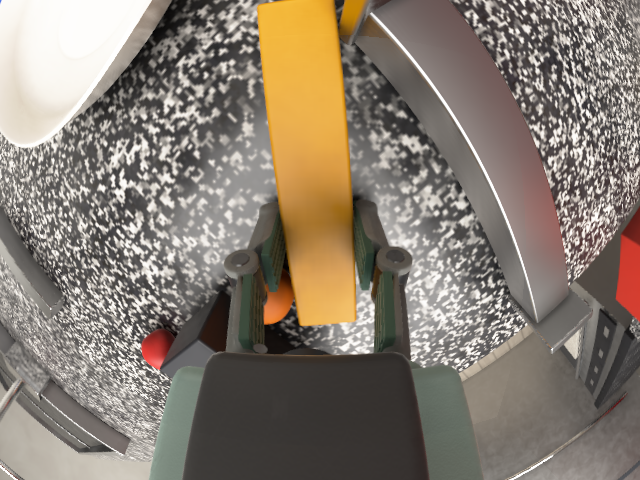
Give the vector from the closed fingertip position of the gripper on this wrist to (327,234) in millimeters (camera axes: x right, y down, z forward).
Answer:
(4, 0, -5)

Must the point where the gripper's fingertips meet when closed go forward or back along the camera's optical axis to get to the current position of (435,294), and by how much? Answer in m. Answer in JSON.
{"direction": "forward", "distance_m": 0.039}

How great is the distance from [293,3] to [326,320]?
0.17 m

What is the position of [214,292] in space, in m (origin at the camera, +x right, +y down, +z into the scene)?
(-0.075, 0.037, 0.174)

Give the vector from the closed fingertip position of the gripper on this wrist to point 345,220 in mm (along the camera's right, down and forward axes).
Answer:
(13, -7, -8)

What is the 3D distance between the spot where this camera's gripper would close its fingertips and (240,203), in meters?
0.05

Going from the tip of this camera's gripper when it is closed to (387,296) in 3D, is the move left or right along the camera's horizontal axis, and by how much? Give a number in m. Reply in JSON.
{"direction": "right", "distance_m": 0.024}

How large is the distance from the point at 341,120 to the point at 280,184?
0.134ft

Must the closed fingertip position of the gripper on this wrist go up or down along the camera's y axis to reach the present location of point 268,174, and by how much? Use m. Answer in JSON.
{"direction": "up", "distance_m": 0.033}

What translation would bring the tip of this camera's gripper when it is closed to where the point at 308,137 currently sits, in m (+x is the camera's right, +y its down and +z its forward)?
(-0.004, -0.043, -0.025)

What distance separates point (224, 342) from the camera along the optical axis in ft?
0.46

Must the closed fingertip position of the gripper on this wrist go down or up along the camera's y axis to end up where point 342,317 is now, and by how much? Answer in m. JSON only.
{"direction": "down", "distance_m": 0.050}

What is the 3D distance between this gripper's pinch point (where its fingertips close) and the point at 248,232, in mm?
46

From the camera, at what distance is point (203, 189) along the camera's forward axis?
143mm

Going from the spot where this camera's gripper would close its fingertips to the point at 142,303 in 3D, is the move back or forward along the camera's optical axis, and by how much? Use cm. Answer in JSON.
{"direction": "forward", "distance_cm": 4.4}

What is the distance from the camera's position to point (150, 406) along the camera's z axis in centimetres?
26.4

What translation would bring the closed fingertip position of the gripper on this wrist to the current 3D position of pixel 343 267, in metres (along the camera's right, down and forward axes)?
(0.013, 0.018, 0.003)

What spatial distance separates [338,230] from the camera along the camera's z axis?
13.0 centimetres

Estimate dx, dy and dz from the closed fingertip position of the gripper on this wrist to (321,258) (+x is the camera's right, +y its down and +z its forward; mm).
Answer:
(1, 13, 0)

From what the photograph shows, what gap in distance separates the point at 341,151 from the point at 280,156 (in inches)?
1.10
